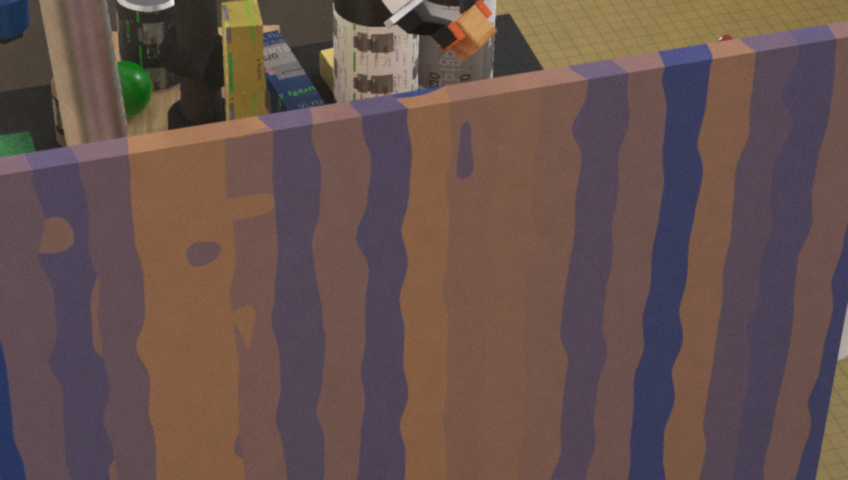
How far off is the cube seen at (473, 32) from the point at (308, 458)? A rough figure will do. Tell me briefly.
Around 0.4 meters, point to point.
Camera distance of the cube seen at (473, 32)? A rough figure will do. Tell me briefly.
Depth: 1.9 meters.
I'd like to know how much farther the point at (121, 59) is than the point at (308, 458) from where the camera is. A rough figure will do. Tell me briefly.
Estimated 0.7 meters.
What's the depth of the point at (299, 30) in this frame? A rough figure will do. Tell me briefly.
2.8 meters or so.
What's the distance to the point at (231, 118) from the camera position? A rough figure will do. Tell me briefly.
2.2 meters.
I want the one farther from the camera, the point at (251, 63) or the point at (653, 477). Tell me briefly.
Probably the point at (251, 63).
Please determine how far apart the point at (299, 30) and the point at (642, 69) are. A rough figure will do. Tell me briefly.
Approximately 1.2 meters.
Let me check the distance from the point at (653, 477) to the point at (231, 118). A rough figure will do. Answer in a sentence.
I'd say 0.6 meters.
